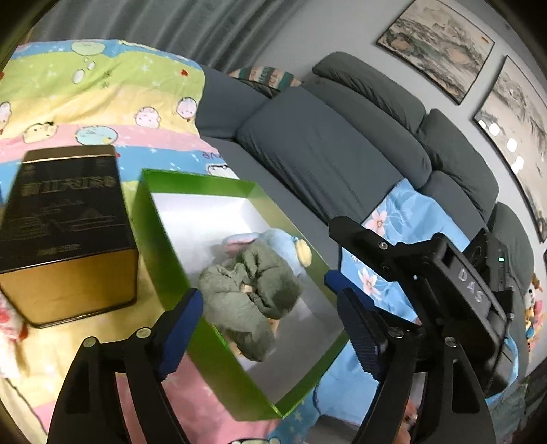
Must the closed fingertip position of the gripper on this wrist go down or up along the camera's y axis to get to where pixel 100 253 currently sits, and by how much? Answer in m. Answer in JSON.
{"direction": "up", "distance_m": 0.022}

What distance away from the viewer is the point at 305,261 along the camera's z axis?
0.224m

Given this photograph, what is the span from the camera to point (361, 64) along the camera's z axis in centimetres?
68.9

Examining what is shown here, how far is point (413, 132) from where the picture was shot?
69.1cm

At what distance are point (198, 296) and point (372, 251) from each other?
0.329 ft

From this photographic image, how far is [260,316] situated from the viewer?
134 mm

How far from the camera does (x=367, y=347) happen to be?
7.1 cm

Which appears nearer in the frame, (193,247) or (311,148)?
(193,247)

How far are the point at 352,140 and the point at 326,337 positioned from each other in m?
0.659

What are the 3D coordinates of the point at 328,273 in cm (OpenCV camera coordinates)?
(5.3, 3.7, 18.8)

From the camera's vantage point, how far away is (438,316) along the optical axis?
0.087m

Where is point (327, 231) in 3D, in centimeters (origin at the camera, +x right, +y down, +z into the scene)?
(17.2, -0.8, 62.5)

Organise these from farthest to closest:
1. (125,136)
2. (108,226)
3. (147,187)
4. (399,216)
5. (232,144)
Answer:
(232,144) → (399,216) → (125,136) → (147,187) → (108,226)

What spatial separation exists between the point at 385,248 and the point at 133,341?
129 millimetres

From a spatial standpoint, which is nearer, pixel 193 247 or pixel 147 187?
pixel 147 187

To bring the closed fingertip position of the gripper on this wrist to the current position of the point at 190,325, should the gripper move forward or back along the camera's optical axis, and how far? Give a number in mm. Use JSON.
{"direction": "back", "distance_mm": 38}

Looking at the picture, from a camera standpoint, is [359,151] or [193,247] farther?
[359,151]

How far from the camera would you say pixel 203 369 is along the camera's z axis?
0.148 m

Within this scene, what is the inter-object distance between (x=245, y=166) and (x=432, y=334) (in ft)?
2.055

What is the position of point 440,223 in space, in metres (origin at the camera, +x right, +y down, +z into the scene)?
(0.584, -0.035, 0.554)

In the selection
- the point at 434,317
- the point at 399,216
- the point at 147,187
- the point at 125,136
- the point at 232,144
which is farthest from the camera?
the point at 232,144

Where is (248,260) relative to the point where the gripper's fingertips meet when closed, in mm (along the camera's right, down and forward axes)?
(-19, -12, 44)

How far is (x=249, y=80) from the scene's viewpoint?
0.788 m

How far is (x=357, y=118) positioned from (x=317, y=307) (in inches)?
29.89

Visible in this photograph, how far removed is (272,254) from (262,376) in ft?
0.433

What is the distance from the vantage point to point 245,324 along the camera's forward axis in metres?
0.125

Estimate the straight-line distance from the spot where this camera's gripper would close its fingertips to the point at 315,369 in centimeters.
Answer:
10.2
